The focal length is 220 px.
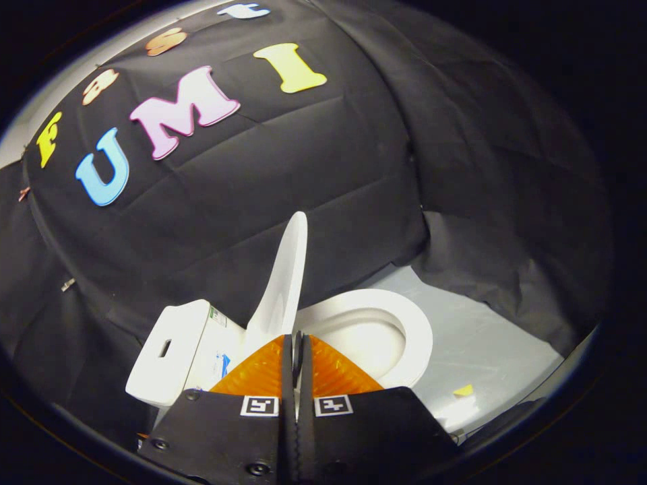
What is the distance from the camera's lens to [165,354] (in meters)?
0.361

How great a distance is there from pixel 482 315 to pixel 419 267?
1.631 ft

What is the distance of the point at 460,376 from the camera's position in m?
0.459

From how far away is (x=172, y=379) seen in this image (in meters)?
0.269

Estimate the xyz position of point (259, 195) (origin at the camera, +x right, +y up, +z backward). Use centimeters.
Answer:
(-21.5, 18.7, -72.0)

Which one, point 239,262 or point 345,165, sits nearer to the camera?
point 345,165

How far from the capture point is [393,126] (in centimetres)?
70.1

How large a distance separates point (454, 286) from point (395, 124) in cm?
80.7

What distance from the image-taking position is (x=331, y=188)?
0.761 meters

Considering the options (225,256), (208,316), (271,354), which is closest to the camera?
(271,354)

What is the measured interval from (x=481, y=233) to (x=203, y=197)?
3.401 ft

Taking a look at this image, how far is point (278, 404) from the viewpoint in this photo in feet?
0.189

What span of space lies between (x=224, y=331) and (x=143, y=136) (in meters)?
0.829

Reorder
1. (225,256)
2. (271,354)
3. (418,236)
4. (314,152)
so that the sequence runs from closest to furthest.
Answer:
(271,354) < (314,152) < (225,256) < (418,236)

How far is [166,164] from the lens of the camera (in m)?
0.591

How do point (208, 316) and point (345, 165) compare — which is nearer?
point (208, 316)

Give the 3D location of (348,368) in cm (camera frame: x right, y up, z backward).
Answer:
(1.5, -7.2, -9.4)

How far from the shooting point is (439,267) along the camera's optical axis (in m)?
0.979

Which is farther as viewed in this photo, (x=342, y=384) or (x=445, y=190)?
(x=445, y=190)

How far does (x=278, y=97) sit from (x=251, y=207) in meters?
0.460

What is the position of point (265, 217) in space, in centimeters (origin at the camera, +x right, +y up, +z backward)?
(-20.3, 10.5, -76.4)

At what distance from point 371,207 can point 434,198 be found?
288mm

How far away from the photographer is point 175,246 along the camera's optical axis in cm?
74.8
